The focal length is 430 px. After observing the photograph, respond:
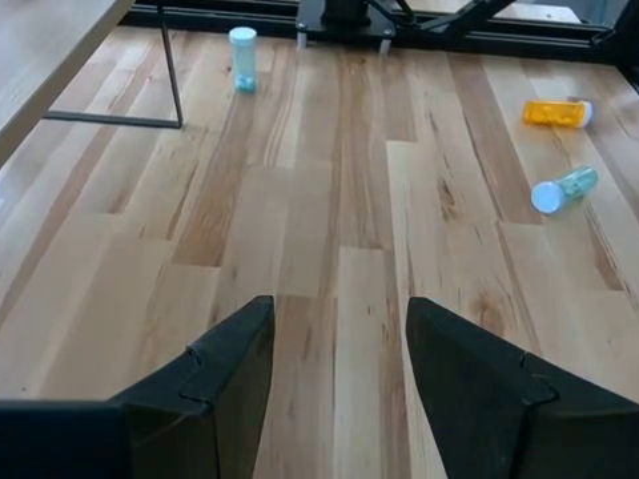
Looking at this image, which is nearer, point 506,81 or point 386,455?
point 386,455

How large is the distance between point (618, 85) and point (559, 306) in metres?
0.382

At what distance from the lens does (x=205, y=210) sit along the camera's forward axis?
35.7 cm

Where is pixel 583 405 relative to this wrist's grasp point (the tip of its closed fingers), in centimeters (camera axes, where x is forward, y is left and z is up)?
(-5.1, -2.9, -0.2)

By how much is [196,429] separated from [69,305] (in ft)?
0.950

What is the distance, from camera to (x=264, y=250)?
33.5cm

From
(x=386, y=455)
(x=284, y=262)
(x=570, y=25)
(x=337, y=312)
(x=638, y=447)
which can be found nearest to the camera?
(x=638, y=447)

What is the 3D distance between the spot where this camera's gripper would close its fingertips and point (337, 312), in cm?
19.6

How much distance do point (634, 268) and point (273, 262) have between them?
289 millimetres

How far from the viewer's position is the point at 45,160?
0.385m

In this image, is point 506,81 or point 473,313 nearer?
point 473,313

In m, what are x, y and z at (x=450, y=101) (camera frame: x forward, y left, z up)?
(0.493, -0.148, 0.156)

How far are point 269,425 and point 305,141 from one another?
10.68 inches

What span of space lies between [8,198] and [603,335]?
1.552 feet

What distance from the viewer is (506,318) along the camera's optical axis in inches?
12.22

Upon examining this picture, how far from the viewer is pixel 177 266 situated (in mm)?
318

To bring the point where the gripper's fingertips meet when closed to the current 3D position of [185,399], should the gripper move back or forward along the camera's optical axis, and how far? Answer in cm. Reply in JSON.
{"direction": "back", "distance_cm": 5.2}

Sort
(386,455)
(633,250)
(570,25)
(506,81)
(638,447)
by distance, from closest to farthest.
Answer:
1. (638,447)
2. (386,455)
3. (633,250)
4. (506,81)
5. (570,25)

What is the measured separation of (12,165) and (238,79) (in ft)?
0.774

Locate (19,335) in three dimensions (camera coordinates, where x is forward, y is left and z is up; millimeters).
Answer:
(273, 196, -63)

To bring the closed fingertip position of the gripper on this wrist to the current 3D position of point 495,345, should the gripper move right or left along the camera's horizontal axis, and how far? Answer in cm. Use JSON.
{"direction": "right", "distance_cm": 2.4}

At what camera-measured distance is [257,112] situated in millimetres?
454

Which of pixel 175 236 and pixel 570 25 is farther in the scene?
pixel 570 25

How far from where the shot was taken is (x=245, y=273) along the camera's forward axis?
31.9 cm

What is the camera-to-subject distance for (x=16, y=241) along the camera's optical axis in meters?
0.323

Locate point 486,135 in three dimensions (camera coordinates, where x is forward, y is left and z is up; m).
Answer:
(0.456, -0.175, 0.109)

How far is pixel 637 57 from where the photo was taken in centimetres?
55.9
